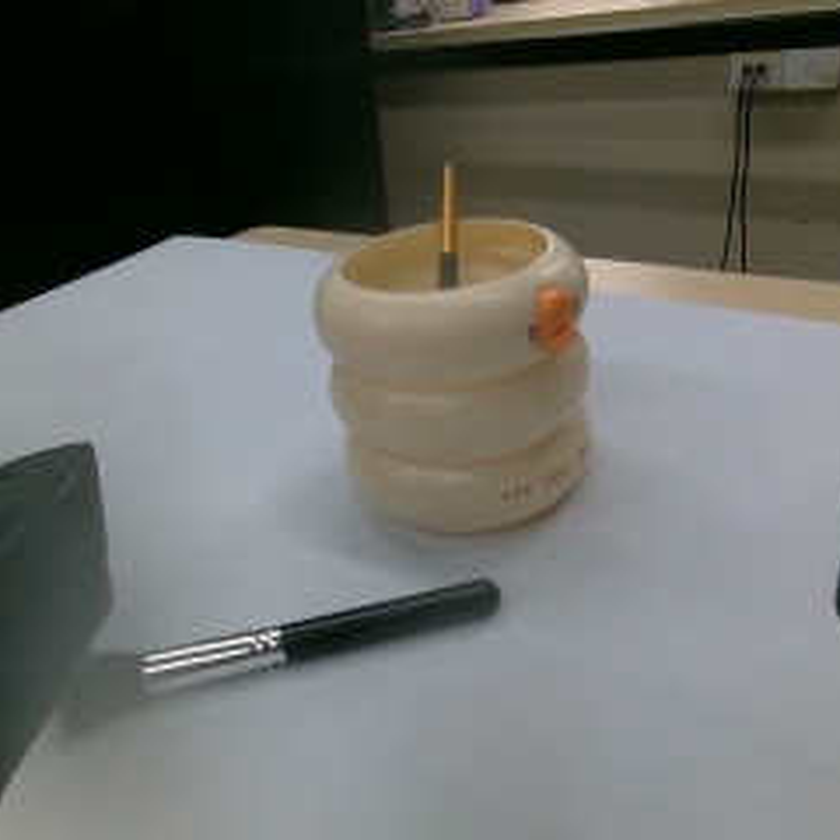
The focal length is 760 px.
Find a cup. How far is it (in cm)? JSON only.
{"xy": [456, 372], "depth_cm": 25.6}
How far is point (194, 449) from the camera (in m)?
0.386
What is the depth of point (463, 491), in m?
0.283
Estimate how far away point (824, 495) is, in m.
0.287
